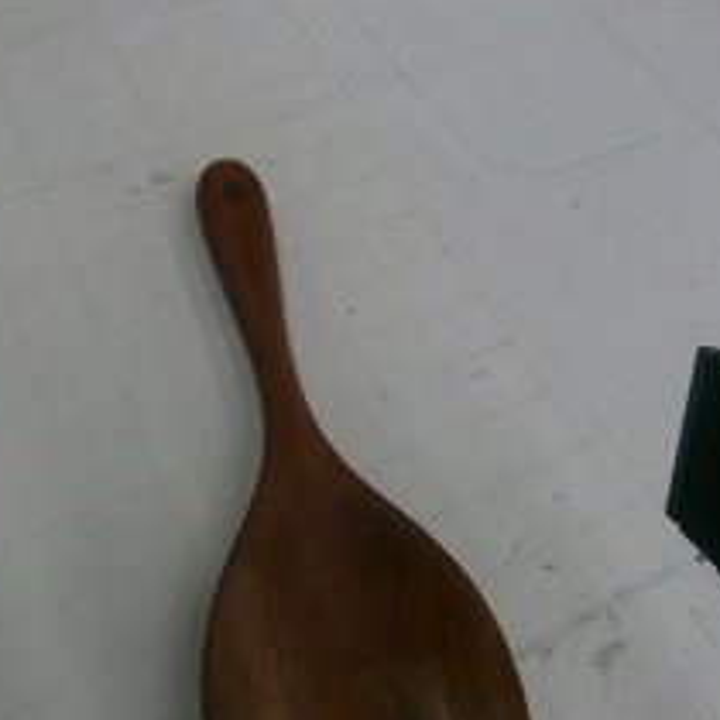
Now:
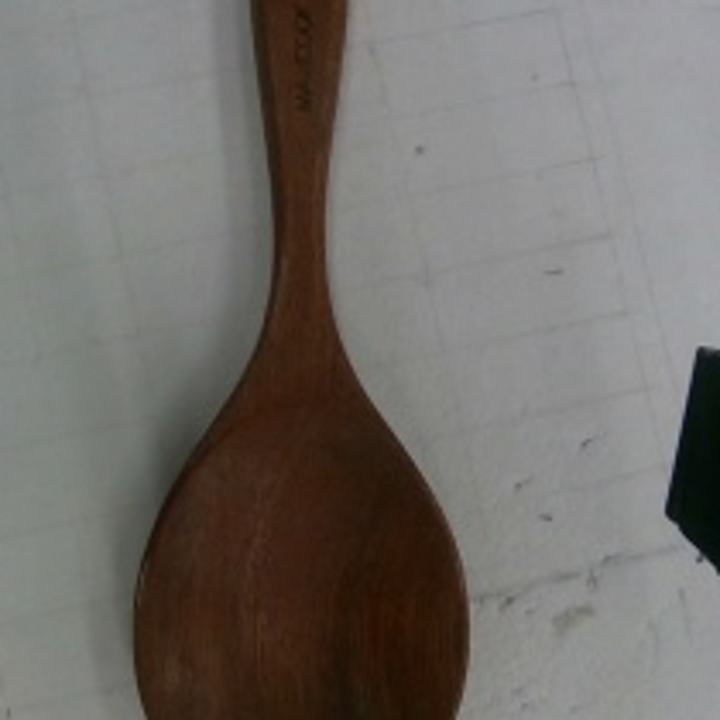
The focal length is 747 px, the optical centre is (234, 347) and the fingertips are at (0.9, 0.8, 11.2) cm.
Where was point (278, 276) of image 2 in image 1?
[267, 407]
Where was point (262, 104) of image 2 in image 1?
[225, 294]
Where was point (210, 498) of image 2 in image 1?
[253, 591]
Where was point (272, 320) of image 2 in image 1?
[270, 435]
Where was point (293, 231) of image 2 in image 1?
[270, 367]
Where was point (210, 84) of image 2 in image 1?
[184, 294]
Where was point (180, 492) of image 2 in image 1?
[222, 596]
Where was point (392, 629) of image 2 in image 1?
[447, 681]
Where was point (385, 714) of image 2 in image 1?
out of view
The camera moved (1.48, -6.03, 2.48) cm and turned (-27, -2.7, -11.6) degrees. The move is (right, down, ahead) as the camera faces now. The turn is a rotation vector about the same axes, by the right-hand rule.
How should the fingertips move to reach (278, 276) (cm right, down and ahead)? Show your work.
Match in image 1: (267, 407)
Lens distortion: small
With the camera's turn undone = (267, 407) rotated by (27, 2.7, 11.6) degrees = (331, 51)
Shift in y = 51 - 276 = -225 px
Pixels from centre = 51 - 347 = -296 px
Depth = (focal length · move down - pixels from centre · move ahead) / shift = (747 · (-6.03) - (-296) · 2.48) / (-225) = (-4504.41 - (-734.08)) / (-225) = -3770.33 / (-225) = 16.8 cm
Right of the camera = (x - centre x) · depth / focal length = (278 - 234) · 16.8 / 747 = 1.0 cm
Down from the camera = (y - centre y) · depth / focal length = (276 - 347) · 16.8 / 747 = -1.6 cm
From the fingertips = (right, down, depth) - fingertips = (1.0, -1.6, 16.8) - (0.9, 0.8, 11.2) = (0.1, -2.4, 5.6) cm
Would the fingertips close on that exact spot? no
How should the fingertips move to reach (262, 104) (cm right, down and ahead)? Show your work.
Match in image 1: (225, 294)
Lens distortion: small
With the camera's turn undone = (225, 294) rotated by (27, 2.7, 11.6) degrees = (315, -97)
Shift in y = -97 - 104 = -201 px
Pixels from centre = -97 - 347 = -444 px
Depth = (focal length · move down - pixels from centre · move ahead) / shift = (747 · (-6.03) - (-444) · 2.48) / (-201) = (-4504.41 - (-1101.12)) / (-201) = -3403.29 / (-201) = 16.9 cm
Right of the camera = (x - centre x) · depth / focal length = (262 - 234) · 16.9 / 747 = 0.6 cm
Down from the camera = (y - centre y) · depth / focal length = (104 - 347) · 16.9 / 747 = -5.5 cm
From the fingertips = (right, down, depth) - fingertips = (0.6, -5.5, 16.9) - (0.9, 0.8, 11.2) = (-0.3, -6.3, 5.7) cm
Would the fingertips close on that exact spot? no
